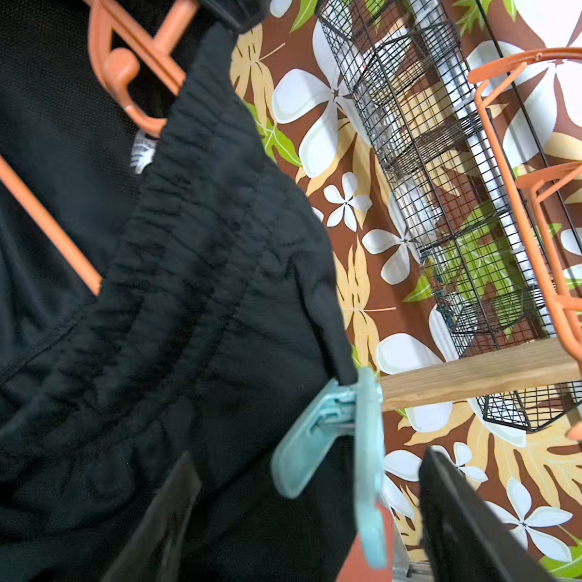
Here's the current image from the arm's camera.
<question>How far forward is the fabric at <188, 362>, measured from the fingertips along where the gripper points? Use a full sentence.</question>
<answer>Looking down the gripper's axis, the fingertips are behind the fabric at <188, 362> by 2.8 cm.</answer>
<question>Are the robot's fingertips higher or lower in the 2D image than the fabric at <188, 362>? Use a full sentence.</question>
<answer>In the 2D image, the robot's fingertips appear lower than the fabric at <188, 362>.</answer>
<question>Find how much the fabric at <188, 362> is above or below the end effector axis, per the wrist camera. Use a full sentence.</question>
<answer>On the wrist cam picture, the fabric at <188, 362> is away from where the fingers aim, vertically, by 1.6 cm up.</answer>
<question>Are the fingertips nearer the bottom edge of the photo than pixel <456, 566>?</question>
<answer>No.</answer>
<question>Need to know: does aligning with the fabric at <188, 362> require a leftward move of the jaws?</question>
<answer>Yes.</answer>
